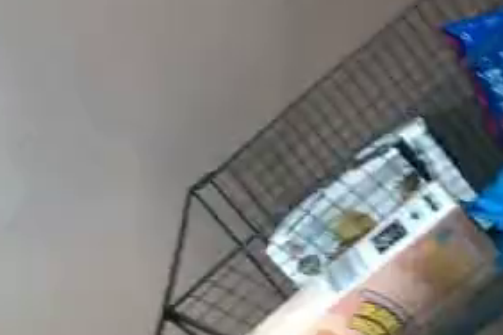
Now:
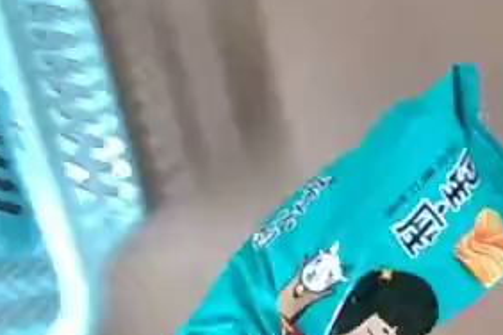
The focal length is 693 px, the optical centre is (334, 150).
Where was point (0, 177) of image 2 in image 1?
out of view
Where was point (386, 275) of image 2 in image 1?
moved
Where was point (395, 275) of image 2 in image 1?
moved
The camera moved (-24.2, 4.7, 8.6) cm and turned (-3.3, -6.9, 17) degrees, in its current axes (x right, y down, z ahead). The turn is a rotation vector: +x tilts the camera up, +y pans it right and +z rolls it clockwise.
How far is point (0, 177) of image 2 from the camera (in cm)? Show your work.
Same point in image 1: out of view, so can't triangulate
Depth ≈ 57.3 cm
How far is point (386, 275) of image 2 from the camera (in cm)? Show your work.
Same point in image 1: it moved, so can't triangulate
Depth ≈ 14.9 cm
